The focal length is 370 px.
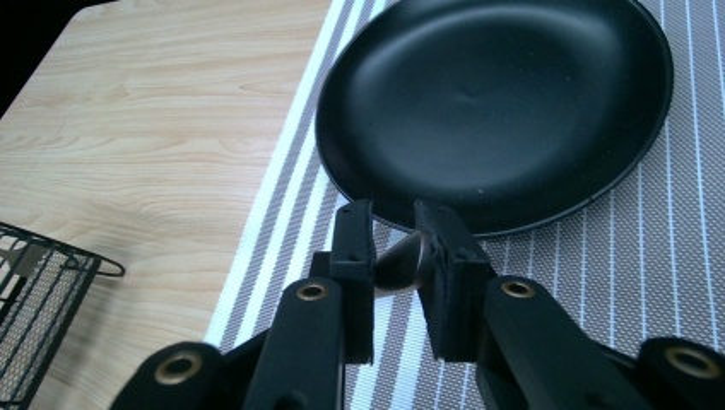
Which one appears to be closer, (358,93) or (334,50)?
(358,93)

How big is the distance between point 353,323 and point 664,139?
0.222m

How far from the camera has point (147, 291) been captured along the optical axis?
29.3 centimetres

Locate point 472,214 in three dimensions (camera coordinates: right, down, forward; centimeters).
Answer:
(6.3, 0.5, 21.2)

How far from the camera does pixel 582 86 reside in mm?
229

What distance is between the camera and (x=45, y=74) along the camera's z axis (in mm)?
533

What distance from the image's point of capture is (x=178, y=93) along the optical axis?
0.395 metres

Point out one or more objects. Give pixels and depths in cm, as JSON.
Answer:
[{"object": "striped mat", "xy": [650, 282], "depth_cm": 18.2}, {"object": "frying pan", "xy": [491, 106], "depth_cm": 24.7}]

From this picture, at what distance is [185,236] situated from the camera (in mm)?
303

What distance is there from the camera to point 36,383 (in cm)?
25.6

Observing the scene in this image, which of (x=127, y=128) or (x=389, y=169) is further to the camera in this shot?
(x=127, y=128)

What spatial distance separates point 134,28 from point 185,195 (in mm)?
328

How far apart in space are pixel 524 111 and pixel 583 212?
0.242 feet

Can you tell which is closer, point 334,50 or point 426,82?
point 426,82

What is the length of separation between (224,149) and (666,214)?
0.318 m

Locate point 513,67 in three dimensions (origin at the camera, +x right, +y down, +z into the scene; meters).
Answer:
(0.104, -0.094, 0.253)

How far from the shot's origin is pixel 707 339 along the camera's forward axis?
6.54 inches

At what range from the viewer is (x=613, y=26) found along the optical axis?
0.746 ft
